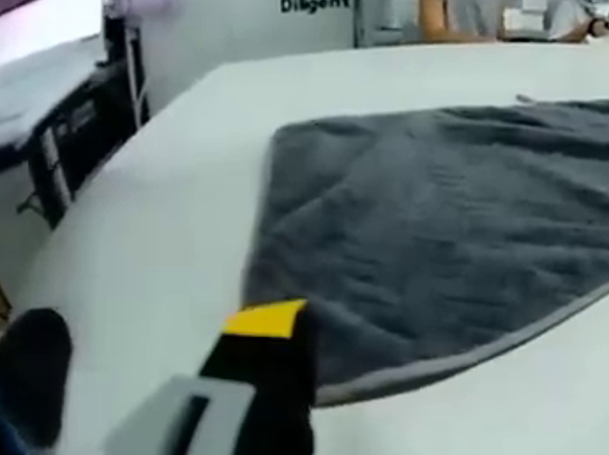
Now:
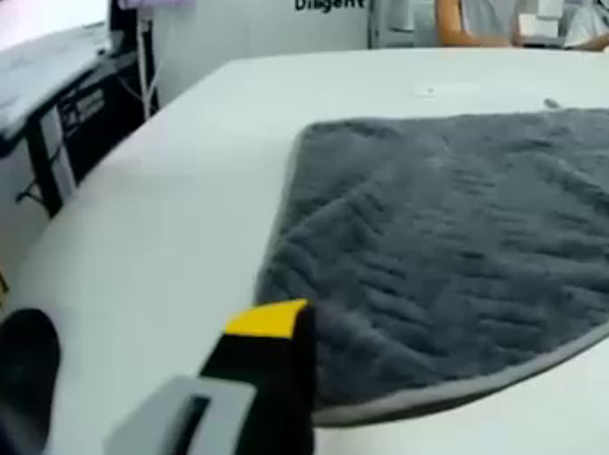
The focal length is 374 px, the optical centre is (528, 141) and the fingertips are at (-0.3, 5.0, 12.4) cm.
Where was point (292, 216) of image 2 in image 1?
[270, 213]
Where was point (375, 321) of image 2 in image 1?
[352, 307]
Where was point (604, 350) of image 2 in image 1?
[569, 327]
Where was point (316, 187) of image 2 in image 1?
[293, 186]
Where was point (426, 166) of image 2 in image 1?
[397, 161]
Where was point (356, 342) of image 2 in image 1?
[337, 327]
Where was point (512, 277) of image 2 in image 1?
[480, 263]
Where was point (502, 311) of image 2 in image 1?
[470, 294]
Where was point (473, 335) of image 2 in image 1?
[444, 317]
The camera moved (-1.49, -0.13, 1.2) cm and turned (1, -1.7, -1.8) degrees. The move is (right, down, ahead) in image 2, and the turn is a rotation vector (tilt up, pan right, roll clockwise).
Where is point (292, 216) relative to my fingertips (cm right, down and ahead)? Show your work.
Same point in image 1: (270, 213)
Lens distortion: too large to triangulate
Depth by eye: about 20.6 cm
Right of the camera: about -15.6 cm
Down from the camera: about 4.9 cm
Offset = (right, down, depth) - fingertips = (-15.6, 4.9, 20.6) - (-0.3, 5.0, 12.4) = (-15.3, -0.1, 8.2) cm
Between the fingers? no
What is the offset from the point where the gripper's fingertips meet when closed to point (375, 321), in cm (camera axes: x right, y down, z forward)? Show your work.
Same point in image 1: (352, 307)
Lens distortion: too large to triangulate
Depth by eye: about 14.6 cm
Right of the camera: about -7.0 cm
Down from the camera: about 8.3 cm
Offset = (right, down, depth) - fingertips = (-7.0, 8.3, 14.6) - (-0.3, 5.0, 12.4) = (-6.7, 3.3, 2.2) cm
Between the fingers? no
